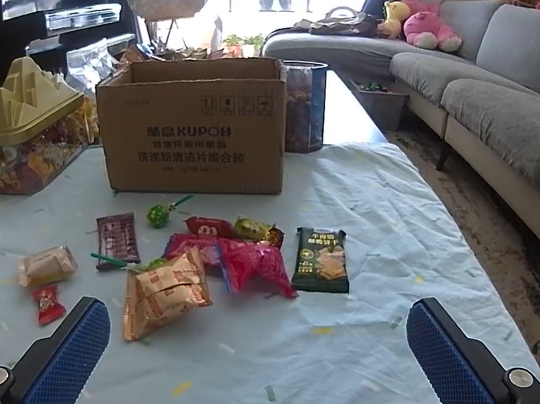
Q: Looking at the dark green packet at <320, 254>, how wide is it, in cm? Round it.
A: 5 cm
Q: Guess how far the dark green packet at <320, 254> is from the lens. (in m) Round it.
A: 0.34 m
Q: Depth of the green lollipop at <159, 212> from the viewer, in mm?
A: 393 mm
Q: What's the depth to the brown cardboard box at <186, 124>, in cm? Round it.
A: 42 cm
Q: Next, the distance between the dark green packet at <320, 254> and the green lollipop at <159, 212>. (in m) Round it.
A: 0.18 m
